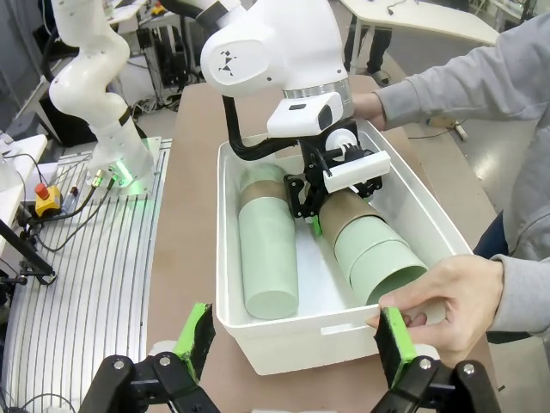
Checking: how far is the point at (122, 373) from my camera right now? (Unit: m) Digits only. 0.076
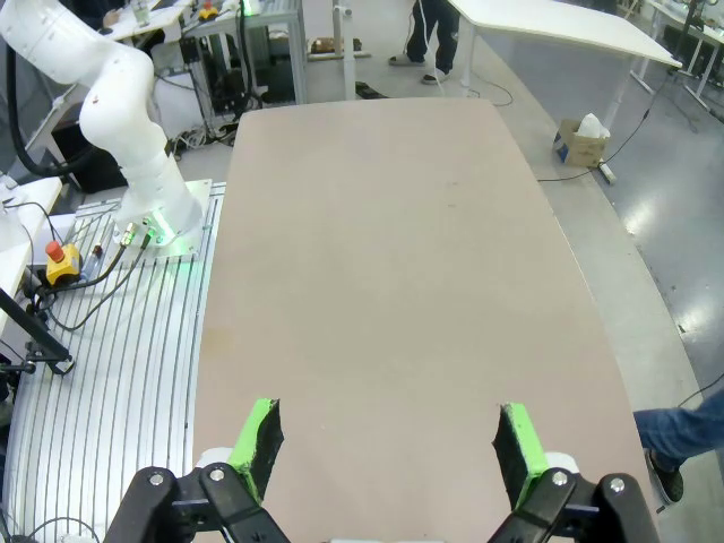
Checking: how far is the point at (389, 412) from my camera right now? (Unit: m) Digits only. 0.493
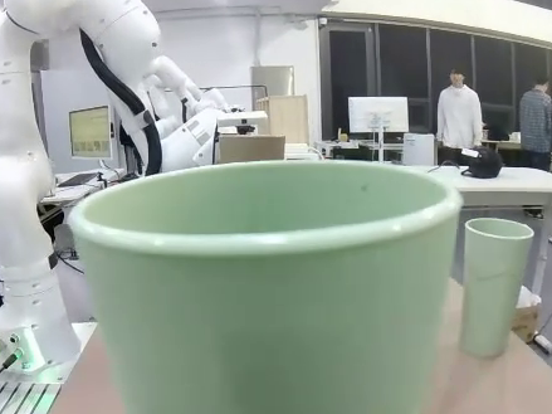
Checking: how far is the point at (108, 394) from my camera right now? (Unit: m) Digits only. 0.462
